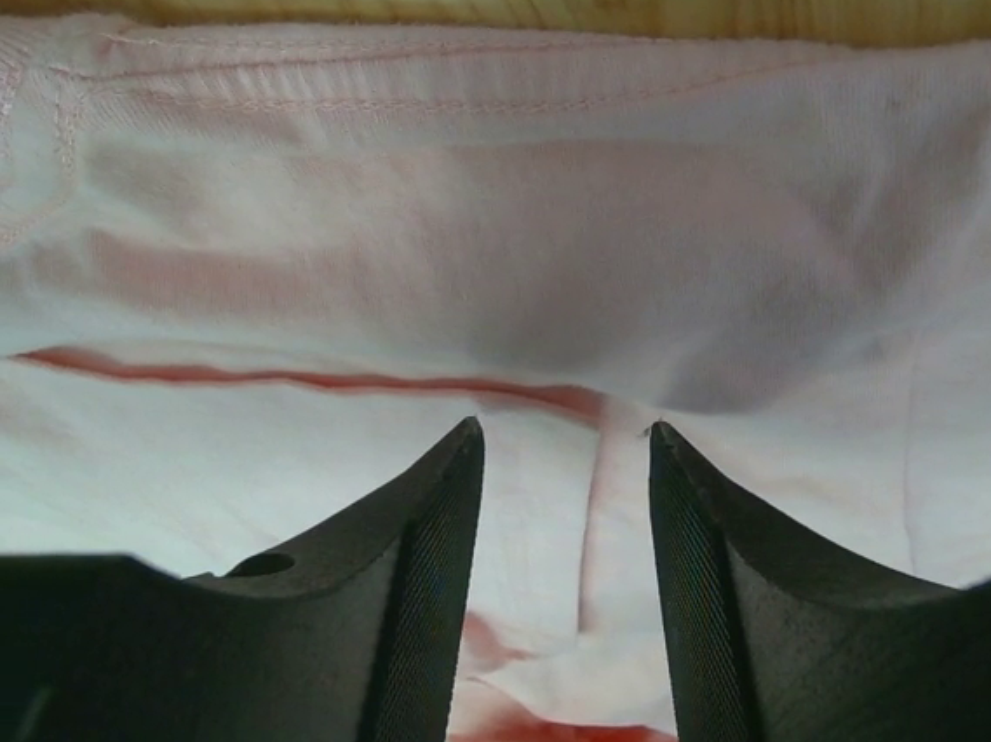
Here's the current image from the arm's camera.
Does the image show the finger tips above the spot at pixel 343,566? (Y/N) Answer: Y.
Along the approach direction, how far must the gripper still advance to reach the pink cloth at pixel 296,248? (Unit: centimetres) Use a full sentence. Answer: The forward distance from the fingertips along the approach axis to the pink cloth at pixel 296,248 is 1.4 centimetres.
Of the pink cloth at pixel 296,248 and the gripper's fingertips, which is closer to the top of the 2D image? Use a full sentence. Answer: The pink cloth at pixel 296,248 is closer to the top edge than the gripper's fingertips.
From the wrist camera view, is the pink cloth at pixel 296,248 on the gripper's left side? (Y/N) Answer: Y
